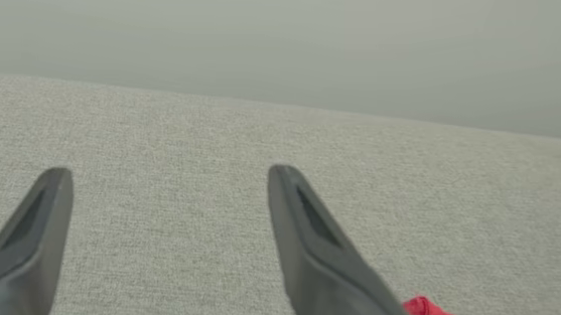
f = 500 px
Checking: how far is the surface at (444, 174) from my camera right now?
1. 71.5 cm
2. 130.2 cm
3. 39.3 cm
3
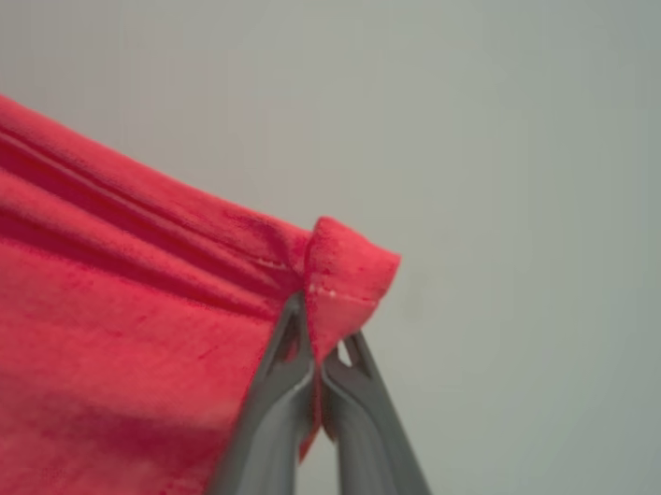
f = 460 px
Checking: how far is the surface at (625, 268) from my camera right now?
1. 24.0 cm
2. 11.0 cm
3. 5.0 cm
1
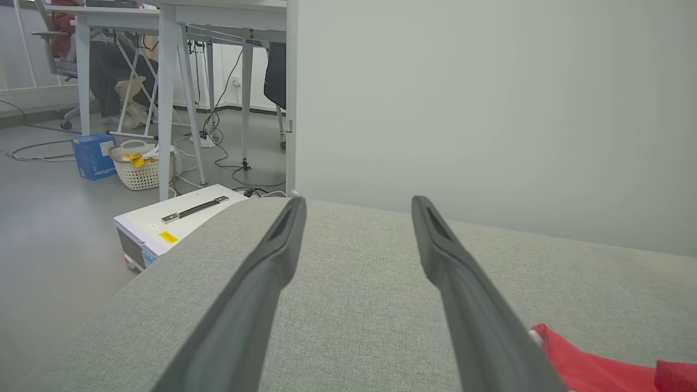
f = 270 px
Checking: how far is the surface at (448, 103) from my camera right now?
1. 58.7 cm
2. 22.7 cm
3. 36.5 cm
1
